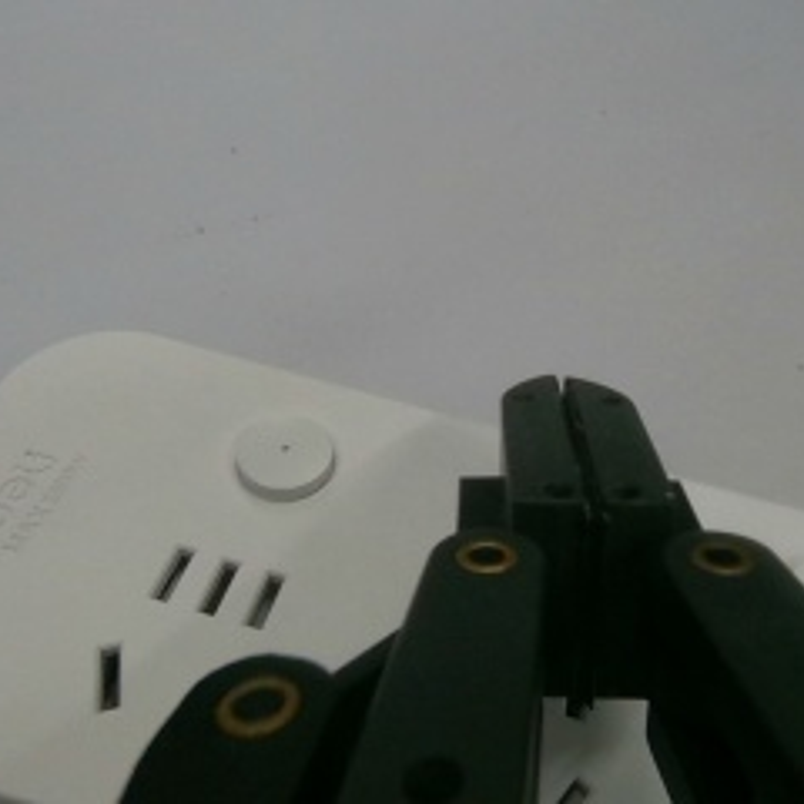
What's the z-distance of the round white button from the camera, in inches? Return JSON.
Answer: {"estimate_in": 4.2}
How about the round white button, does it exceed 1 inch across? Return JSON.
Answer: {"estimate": false}
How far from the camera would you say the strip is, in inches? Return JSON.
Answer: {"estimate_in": 3.8}
